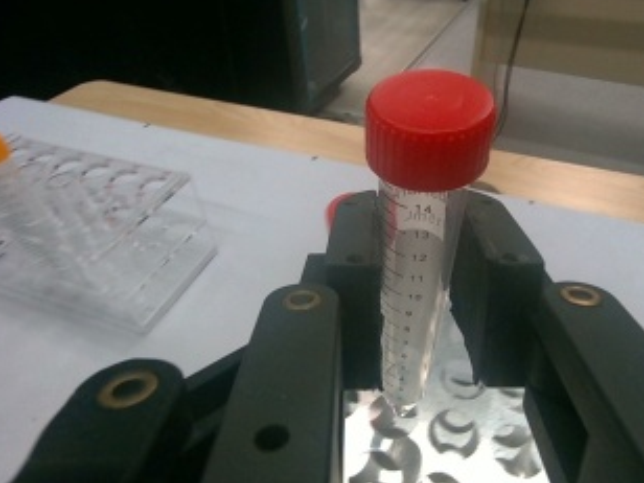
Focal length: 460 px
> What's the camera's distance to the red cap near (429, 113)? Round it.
6 centimeters
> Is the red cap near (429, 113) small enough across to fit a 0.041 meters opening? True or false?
true
